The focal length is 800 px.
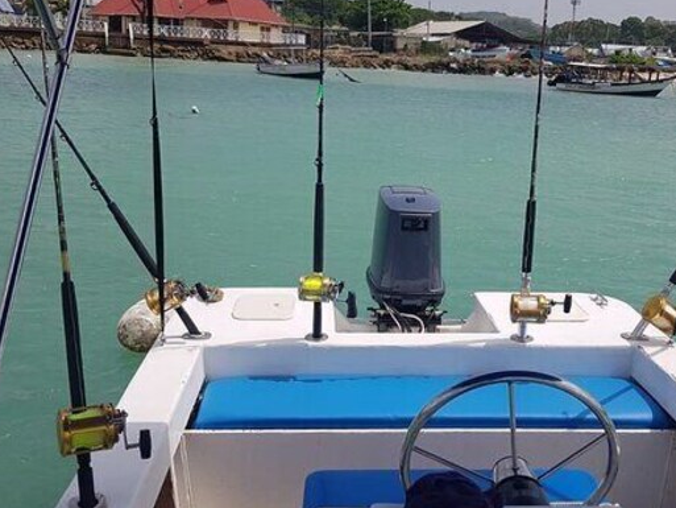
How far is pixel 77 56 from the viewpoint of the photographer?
52888 mm

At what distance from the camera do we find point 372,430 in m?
2.67

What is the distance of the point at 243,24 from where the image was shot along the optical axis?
5965 centimetres

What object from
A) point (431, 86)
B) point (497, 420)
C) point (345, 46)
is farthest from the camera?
point (345, 46)

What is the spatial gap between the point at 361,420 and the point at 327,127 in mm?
20977

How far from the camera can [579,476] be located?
6.70 feet

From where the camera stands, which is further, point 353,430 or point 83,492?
point 353,430

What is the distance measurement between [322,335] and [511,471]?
1382mm

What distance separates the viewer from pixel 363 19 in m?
69.2

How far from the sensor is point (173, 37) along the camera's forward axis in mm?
56467

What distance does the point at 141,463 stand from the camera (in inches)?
88.7

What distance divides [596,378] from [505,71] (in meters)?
67.1

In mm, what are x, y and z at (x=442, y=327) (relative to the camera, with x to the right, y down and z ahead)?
(522, 368, 3985)

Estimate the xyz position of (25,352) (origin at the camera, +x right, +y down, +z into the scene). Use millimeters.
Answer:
(-2462, 778, 6545)

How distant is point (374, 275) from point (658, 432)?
1.67m

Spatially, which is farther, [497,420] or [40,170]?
[497,420]

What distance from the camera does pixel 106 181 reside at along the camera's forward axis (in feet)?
45.5

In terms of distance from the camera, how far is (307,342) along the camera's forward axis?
304 cm

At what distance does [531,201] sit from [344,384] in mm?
1039

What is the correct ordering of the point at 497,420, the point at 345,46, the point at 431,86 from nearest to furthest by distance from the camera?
the point at 497,420, the point at 431,86, the point at 345,46

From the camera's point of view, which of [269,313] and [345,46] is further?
[345,46]

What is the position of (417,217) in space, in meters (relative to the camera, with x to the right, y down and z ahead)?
(0.38, -0.18, 3.77)

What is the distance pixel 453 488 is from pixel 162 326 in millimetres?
1804
